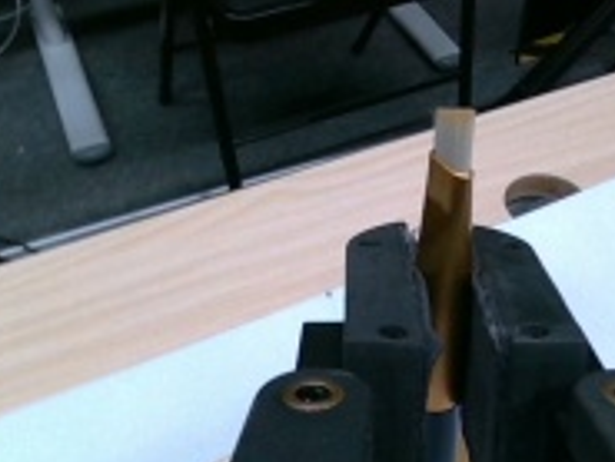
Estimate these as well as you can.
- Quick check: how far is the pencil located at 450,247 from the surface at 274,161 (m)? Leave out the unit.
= 1.233
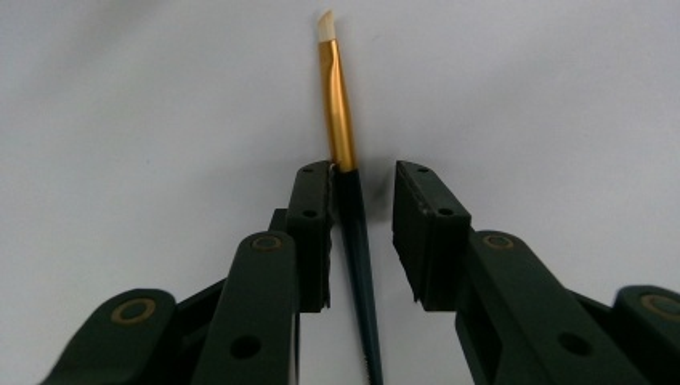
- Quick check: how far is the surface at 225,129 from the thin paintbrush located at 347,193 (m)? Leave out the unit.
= 0.040
